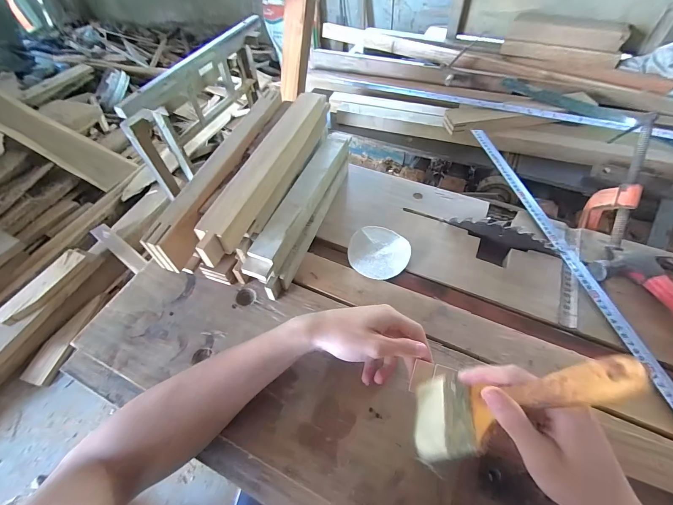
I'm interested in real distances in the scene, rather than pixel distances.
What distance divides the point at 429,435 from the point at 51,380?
1667 millimetres

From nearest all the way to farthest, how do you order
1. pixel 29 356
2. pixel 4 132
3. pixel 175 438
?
pixel 175 438, pixel 29 356, pixel 4 132

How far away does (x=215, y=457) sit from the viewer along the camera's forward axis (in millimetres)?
345

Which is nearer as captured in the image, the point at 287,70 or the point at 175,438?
the point at 175,438

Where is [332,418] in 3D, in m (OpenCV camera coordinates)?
(-0.005, 0.188, 0.350)

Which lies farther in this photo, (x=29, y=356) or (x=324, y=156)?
(x=29, y=356)

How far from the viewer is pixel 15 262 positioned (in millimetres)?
1570

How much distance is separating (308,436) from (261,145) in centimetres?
36.3

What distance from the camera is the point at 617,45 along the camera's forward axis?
0.815m

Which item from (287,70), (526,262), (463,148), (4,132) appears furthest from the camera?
(4,132)

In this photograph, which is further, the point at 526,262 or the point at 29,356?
the point at 29,356

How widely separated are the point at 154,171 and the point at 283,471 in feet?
4.599

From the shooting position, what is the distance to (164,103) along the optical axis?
1.166 metres

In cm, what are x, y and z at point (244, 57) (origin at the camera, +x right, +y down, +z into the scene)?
(-43.9, -93.4, 148.1)

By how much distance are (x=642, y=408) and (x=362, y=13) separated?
275.3cm

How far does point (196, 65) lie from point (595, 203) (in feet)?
4.481

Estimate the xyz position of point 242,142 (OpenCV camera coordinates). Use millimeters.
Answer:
(-140, -163, 462)

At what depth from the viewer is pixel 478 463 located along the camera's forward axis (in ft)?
1.035

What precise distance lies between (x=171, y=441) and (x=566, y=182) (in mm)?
855

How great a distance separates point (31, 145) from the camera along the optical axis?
68.18 inches

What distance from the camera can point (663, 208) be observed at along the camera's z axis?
60.6 cm

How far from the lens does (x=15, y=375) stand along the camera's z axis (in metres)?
1.317

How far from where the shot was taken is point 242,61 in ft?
4.882
